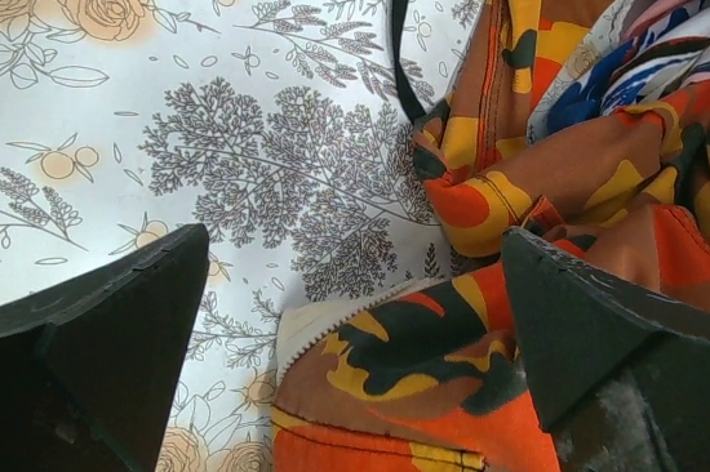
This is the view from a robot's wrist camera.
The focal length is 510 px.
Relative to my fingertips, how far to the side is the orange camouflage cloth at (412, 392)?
Looks like 2.1 cm right.
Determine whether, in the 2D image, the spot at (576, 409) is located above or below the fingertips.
The spot at (576, 409) appears below the fingertips in the 2D image.
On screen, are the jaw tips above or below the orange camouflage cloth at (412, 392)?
In the camera image, the jaw tips are above the orange camouflage cloth at (412, 392).
